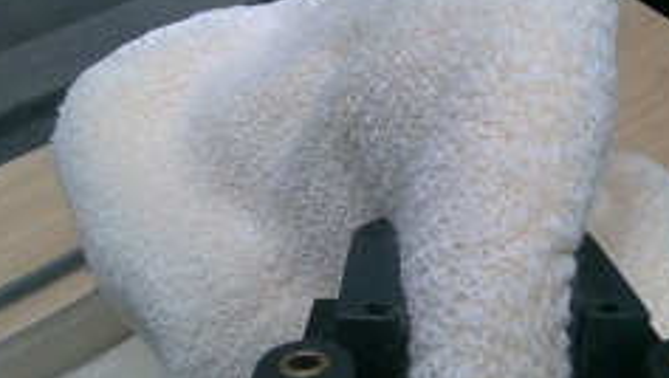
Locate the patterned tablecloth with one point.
not in the image

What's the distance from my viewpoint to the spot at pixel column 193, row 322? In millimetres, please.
138

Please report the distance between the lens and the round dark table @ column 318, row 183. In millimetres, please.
no round dark table visible

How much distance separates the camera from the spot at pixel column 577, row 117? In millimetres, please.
89

